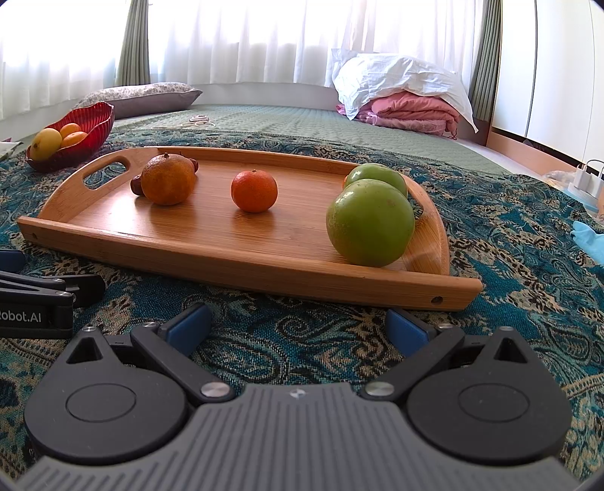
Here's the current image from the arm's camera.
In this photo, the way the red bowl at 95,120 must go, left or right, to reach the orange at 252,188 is right.
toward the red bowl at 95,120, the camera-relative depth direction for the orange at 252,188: farther
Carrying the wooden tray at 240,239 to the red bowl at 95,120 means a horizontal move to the left in the frame.
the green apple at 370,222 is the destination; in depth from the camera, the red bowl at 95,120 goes closer
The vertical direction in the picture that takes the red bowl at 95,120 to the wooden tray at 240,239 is down.
